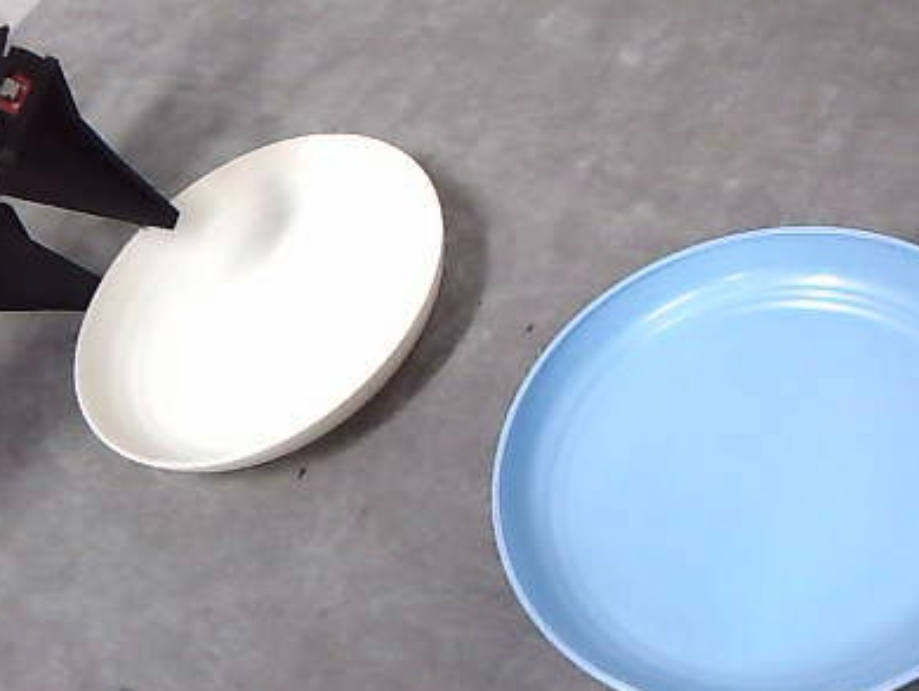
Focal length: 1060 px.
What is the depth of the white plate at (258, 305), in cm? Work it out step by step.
True size ≈ 19.8 cm
Edges: (109, 446), (420, 166)
Size in the image = sqrt((420 - 109)^2 + (446 - 166)^2) = 418 px
Depth = focal length * true size / size in the image = 1060 * 19.8 / 418 = 50.2 cm
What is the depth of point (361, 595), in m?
0.434
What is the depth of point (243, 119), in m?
0.633
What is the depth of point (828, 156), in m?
0.463
